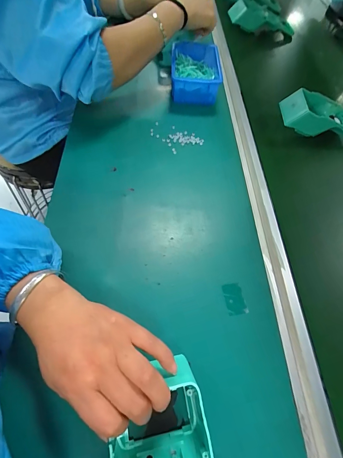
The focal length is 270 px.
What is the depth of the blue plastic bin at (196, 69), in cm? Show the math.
Edges: (196, 42), (196, 104)
Actual span ≈ 13.1 cm
Span in the image = 104 − 42 = 62 px
Depth = focal length × actual span ÷ span in the image = 270 × 13.1 ÷ 62 = 57.0 cm
